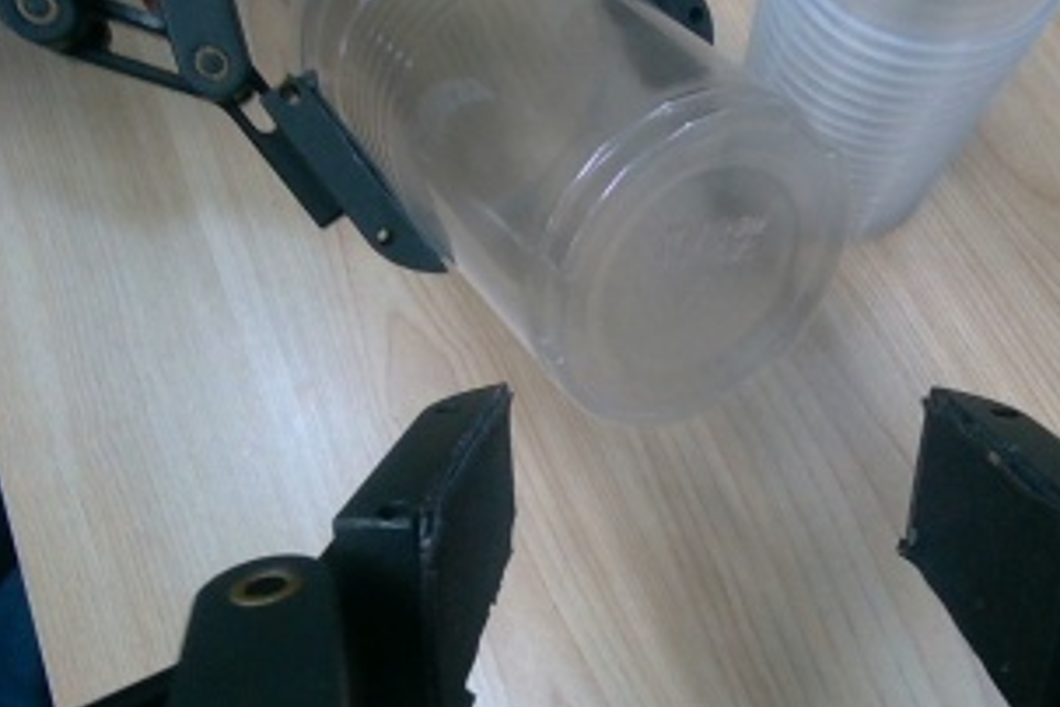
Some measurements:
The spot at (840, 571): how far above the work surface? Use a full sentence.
Relative to the work surface, the height of the spot at (840, 571) is 0.0 cm.
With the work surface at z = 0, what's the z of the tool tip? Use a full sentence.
To bring its tips level with the work surface, the hand must descend 11.9 cm.
